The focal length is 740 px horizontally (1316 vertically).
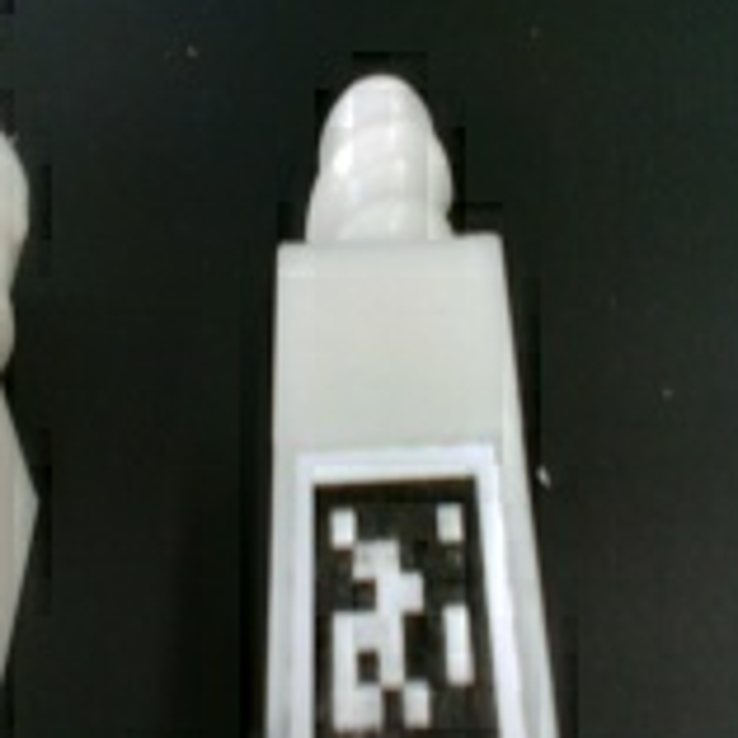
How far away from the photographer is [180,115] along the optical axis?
0.504 feet

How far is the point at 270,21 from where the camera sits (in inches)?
6.53

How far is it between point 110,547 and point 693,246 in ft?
0.368

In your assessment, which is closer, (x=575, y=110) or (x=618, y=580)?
(x=618, y=580)

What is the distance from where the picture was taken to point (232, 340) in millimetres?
133

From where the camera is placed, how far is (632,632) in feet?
0.380

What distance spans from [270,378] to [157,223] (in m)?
0.031

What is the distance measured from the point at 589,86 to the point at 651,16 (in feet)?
0.073

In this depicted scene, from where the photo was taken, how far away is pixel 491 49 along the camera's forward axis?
0.542 feet

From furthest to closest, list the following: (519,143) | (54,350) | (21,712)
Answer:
(519,143) > (54,350) > (21,712)

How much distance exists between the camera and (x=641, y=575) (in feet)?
0.392

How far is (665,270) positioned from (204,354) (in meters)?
0.087

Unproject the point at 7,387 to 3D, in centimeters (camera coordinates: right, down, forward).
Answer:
(-6.2, 0.2, 12.7)

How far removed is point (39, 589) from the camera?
11.4 cm

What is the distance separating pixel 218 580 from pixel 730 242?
105 mm

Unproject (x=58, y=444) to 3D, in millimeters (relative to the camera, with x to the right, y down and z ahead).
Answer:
(-52, 7, 123)

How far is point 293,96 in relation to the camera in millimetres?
157

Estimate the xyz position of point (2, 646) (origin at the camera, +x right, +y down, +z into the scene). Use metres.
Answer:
(-0.054, 0.023, 0.108)

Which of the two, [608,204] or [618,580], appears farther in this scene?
[608,204]

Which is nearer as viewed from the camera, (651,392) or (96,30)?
(651,392)

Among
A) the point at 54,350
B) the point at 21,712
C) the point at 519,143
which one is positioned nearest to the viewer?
the point at 21,712

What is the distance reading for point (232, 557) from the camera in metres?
0.117
